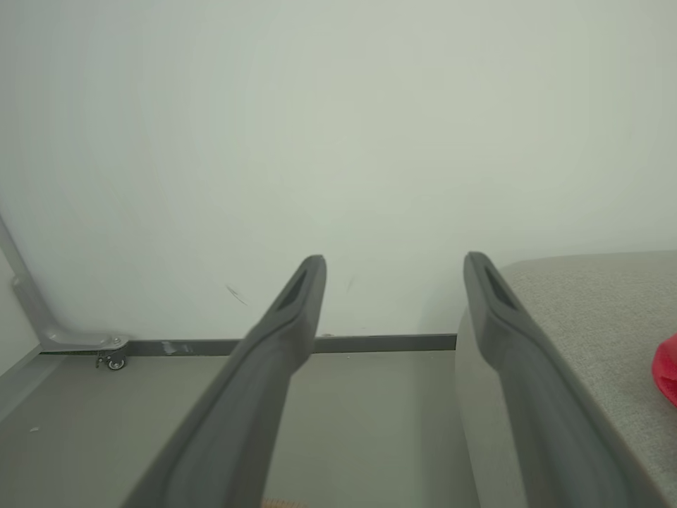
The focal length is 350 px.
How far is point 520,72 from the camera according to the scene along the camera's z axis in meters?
0.54

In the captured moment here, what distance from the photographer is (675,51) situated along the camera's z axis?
482 mm

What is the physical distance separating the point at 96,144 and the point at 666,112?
1023mm

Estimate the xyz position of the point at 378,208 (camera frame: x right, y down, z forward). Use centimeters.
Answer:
(8.1, -9.0, 69.0)

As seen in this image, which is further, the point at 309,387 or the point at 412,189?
the point at 309,387

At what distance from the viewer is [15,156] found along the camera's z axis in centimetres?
77.7

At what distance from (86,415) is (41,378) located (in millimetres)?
218

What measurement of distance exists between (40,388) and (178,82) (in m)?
0.78

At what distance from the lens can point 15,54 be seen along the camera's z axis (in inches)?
27.29

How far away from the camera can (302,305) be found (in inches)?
3.63

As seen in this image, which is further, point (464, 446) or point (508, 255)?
point (508, 255)

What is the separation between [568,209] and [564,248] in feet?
0.27

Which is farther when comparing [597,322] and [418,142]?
[418,142]

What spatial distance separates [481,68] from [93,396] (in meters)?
1.04

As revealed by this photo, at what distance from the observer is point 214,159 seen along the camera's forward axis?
70.5cm

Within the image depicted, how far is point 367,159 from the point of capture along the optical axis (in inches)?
25.70

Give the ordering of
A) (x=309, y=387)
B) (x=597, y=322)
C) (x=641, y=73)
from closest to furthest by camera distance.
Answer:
(x=597, y=322) → (x=641, y=73) → (x=309, y=387)

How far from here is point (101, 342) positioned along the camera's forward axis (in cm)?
89.4

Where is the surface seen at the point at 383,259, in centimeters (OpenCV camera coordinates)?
(10.0, 1.2, 73.8)

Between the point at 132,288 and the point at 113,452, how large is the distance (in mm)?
353

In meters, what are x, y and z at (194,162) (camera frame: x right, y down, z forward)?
(-0.270, -0.173, 0.716)

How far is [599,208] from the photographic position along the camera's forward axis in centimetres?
61.0

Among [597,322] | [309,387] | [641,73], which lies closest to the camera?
[597,322]
